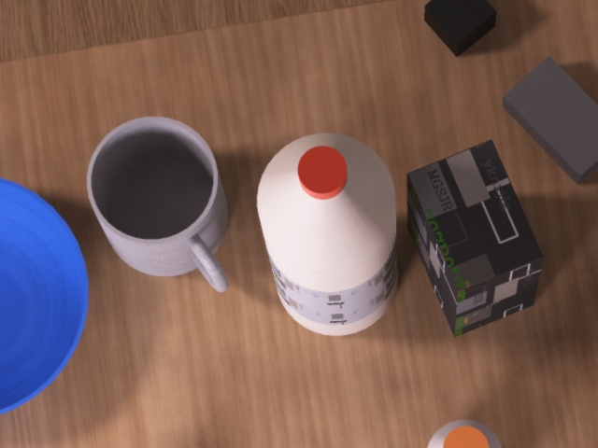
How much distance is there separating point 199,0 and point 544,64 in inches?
35.54

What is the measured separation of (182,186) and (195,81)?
8.0 cm

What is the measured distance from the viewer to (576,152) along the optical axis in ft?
6.41

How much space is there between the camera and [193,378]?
6.422 ft

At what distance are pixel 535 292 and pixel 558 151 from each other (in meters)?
0.11

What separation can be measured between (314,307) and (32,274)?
0.23 metres

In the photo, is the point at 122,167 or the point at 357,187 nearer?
the point at 357,187

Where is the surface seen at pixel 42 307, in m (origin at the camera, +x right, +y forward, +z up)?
(-0.184, 1.966, -0.060)

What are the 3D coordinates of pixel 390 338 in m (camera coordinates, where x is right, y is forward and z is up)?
(0.065, 1.958, -0.082)

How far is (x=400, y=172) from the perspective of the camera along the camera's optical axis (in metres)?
1.99

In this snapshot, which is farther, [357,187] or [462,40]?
[462,40]

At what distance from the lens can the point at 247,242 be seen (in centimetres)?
197.8

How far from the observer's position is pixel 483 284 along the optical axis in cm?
180.8

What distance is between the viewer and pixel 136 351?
196.4cm

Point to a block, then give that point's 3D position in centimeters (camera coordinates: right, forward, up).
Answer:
(557, 118), at (18.4, 196.1, 7.6)

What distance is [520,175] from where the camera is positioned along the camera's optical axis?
1.98m

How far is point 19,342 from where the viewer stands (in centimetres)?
196.4

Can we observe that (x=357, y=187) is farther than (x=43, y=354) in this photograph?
No
